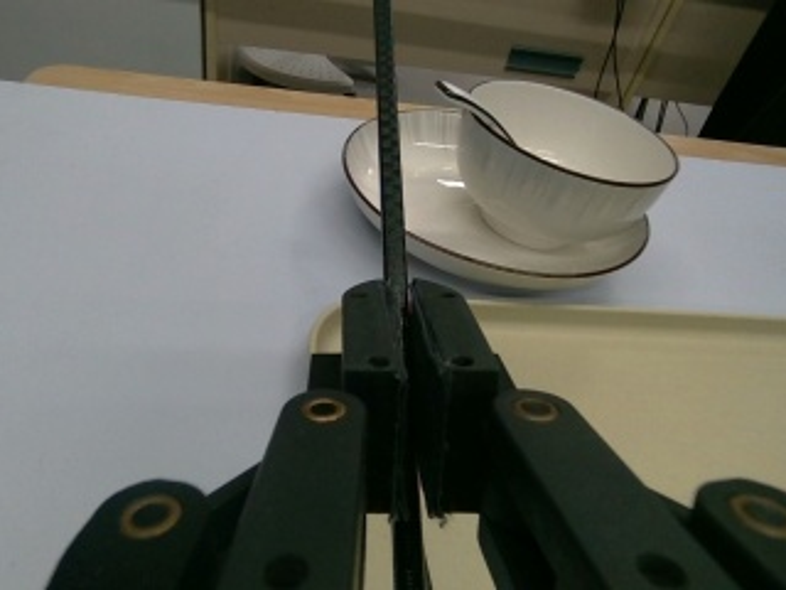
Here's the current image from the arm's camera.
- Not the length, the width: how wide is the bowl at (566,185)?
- 10 cm.
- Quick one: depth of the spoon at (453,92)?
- 24 cm.
